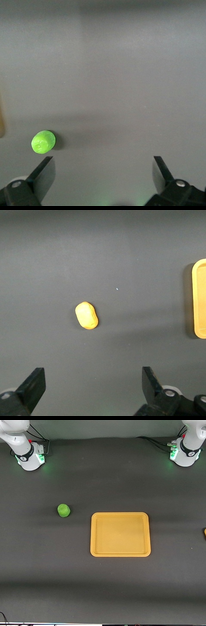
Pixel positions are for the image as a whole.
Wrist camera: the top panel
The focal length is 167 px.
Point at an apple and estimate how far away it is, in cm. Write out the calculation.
Pixel: (43, 141)
Edge pixels: (36, 134), (50, 149)
Apparent size = √((50 − 36)² + (149 − 134)²) = 21 px
True size ≈ 7.3 cm
Distance = focal length × true size ÷ apparent size = 167 × 7.3 ÷ 21 = 58.1 cm
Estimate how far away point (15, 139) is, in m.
0.63
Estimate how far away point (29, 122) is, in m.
0.61
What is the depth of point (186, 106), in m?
0.58
